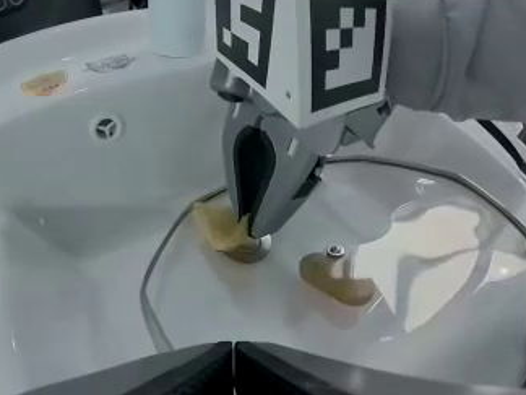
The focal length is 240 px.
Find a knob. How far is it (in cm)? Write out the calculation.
Position in the image: (338, 277)
Endpoints: (315, 254), (359, 306)
Apparent size = √((359 − 315)² + (306 − 254)²) = 68 px
True size ≈ 5.8 cm
Distance = focal length × true size / apparent size = 240 × 5.8 / 68 = 20.5 cm
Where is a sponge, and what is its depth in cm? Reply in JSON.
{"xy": [223, 230], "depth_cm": 22.0}
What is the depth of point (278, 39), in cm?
7.7
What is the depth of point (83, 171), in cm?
17.9
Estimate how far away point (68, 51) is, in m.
0.171
